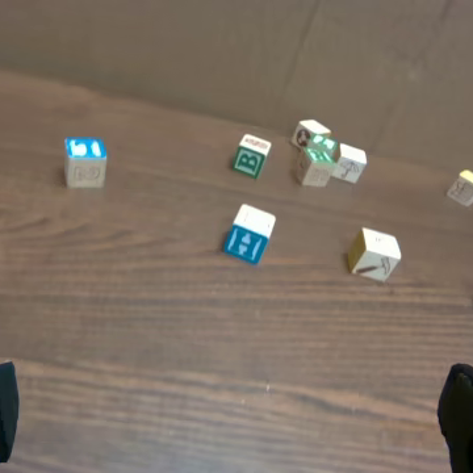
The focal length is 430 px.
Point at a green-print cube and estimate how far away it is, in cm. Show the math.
Pixel: (254, 150)
Opposite edges: (244, 172), (258, 138)
Size in pixels = sqrt((258 - 244)**2 + (172 - 138)**2) = 37 px
Actual size ~ 3.8 cm
Distance from the camera = focal length * actual size / size in pixels = 430 * 3.8 / 37 = 44.2 cm
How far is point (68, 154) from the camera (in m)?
0.342
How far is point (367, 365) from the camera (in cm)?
28.5
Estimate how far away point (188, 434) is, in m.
0.220
